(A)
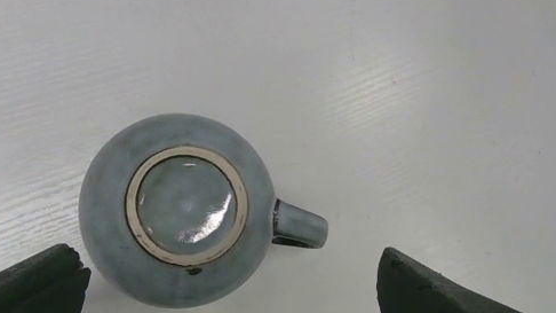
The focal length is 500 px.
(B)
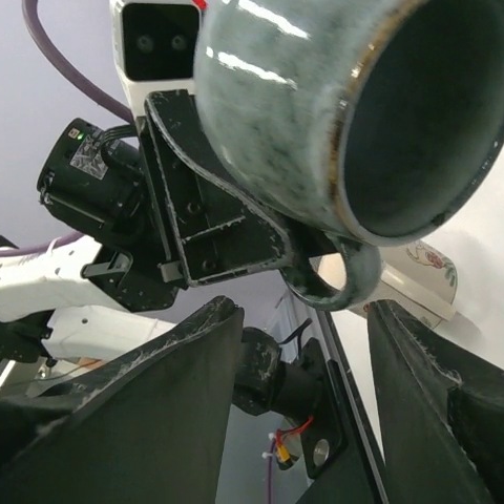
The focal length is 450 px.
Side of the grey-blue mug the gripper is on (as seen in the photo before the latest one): right
